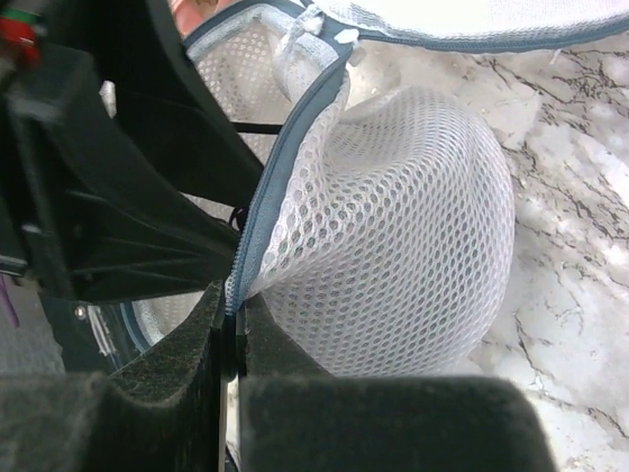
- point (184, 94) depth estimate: 16.5 centimeters
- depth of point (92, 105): 10.8 centimeters
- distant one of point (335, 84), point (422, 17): point (422, 17)
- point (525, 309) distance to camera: 24.7 centimeters
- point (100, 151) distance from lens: 11.5 centimeters
